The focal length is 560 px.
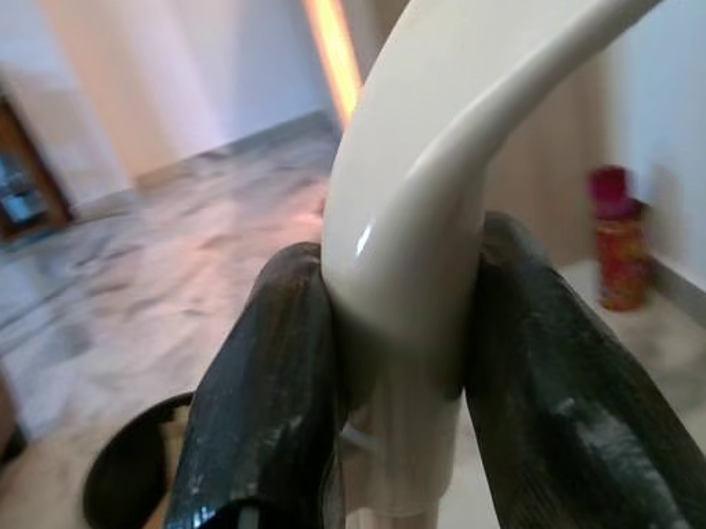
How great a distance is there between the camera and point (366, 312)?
0.072m

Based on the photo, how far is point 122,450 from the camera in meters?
0.898

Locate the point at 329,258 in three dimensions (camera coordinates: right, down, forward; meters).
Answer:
(-0.003, -0.001, 0.074)

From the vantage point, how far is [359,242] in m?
0.068

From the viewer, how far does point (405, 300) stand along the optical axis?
0.226ft

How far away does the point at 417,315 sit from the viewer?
70 mm

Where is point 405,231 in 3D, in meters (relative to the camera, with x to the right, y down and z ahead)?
(0.006, -0.004, 0.064)

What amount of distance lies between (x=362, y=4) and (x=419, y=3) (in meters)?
1.063

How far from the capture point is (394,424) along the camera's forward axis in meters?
0.084

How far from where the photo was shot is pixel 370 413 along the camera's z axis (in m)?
0.082

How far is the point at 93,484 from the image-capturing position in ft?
2.751

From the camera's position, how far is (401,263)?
0.066m

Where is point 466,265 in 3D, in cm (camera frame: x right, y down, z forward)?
(1.4, 0.0, 6.8)
